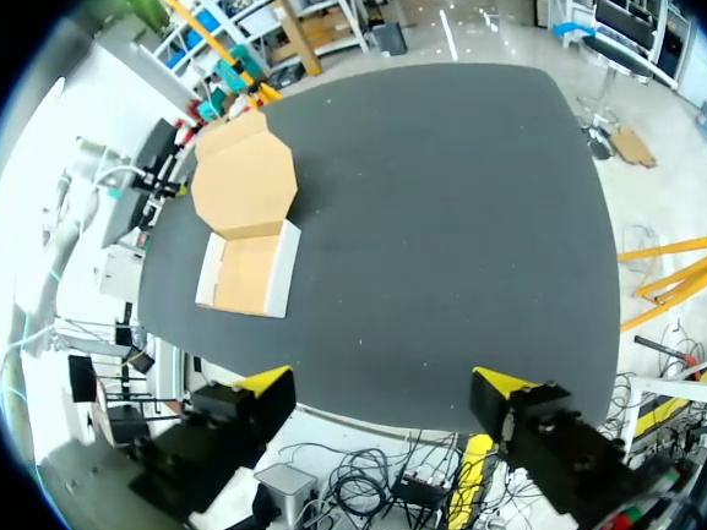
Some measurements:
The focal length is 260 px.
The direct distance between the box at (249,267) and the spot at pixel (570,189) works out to 53.6 centimetres.
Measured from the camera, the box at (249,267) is 43.4 centimetres away.
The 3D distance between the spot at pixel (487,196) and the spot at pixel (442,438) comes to 89.6 centimetres.
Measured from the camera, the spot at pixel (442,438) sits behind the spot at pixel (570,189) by 50.8 centimetres.
